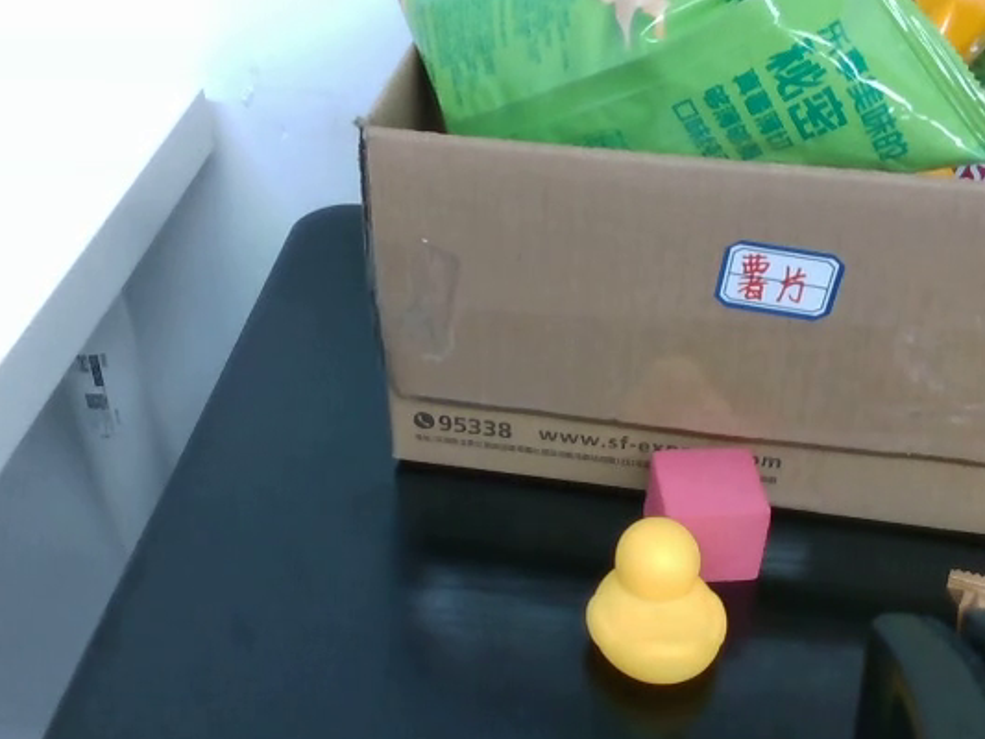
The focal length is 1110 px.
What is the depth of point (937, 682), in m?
0.094
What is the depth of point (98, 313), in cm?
51.8
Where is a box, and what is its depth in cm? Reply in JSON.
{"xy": [891, 333], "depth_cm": 36.2}
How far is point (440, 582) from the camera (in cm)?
40.4
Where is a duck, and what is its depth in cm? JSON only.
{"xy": [656, 623], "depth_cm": 36.5}
